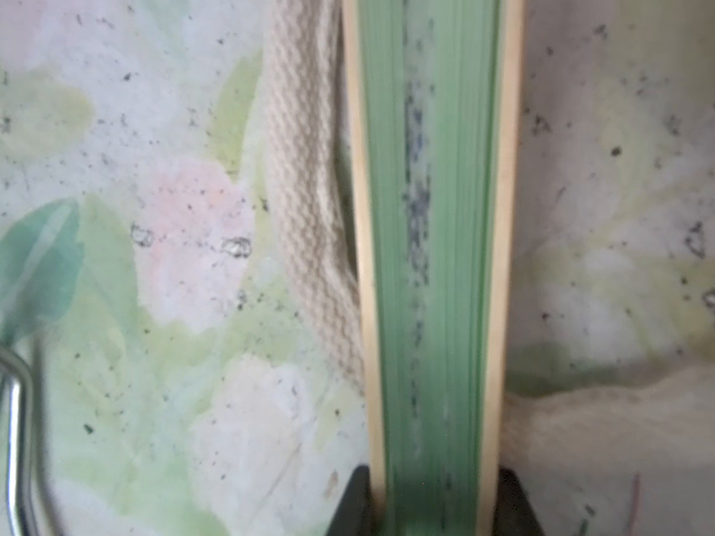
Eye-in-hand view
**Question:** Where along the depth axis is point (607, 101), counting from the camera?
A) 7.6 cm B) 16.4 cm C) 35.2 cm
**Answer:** A

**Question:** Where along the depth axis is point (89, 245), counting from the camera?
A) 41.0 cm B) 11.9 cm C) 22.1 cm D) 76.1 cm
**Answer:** B

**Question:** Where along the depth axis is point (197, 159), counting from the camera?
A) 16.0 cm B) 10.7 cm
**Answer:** B

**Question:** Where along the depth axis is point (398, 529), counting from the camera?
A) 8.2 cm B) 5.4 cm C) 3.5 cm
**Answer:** A

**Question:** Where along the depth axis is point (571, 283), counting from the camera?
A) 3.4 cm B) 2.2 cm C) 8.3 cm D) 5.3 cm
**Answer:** C

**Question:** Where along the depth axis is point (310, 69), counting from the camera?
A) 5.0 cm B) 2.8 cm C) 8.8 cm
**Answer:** C

